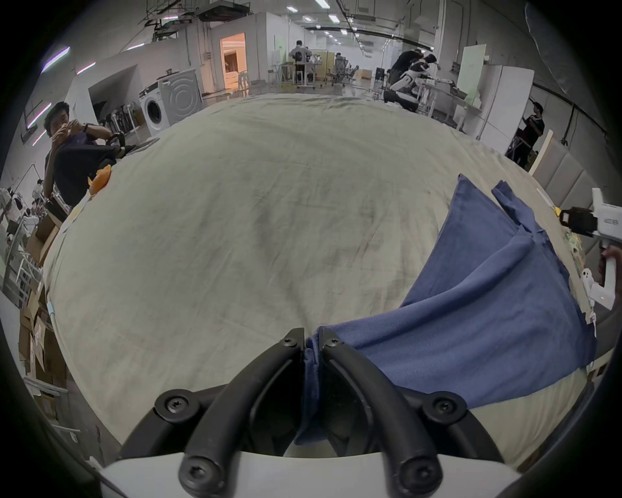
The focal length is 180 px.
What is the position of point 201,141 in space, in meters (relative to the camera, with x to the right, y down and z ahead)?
(-0.256, -0.252, 0.332)

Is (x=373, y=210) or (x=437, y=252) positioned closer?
(x=437, y=252)

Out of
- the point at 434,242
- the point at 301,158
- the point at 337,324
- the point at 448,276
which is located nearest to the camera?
the point at 337,324

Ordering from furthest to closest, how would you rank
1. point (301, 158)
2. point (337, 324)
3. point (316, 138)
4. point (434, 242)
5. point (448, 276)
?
point (316, 138), point (301, 158), point (434, 242), point (448, 276), point (337, 324)

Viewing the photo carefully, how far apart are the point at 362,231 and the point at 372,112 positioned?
57.2 cm

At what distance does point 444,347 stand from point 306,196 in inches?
7.98

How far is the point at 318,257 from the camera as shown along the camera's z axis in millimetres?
159

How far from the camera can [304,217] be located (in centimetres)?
18.5

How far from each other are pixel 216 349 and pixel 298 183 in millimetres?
195

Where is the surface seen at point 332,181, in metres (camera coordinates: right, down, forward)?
(0.027, -0.086, 0.223)

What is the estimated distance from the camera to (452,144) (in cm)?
39.9

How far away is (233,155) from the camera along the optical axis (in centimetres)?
27.0

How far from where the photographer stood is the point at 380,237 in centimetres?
17.4

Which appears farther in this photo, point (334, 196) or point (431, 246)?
point (334, 196)

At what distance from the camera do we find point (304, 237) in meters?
0.170

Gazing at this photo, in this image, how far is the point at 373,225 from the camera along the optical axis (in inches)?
7.16

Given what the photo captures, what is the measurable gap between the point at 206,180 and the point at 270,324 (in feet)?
0.733

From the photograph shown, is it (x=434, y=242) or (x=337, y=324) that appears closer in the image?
(x=337, y=324)

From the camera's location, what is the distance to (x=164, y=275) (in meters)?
0.142

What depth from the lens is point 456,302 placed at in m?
0.123

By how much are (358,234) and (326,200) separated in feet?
0.184

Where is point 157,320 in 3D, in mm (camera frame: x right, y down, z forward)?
(-134, 62, 117)

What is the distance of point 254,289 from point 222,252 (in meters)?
0.051
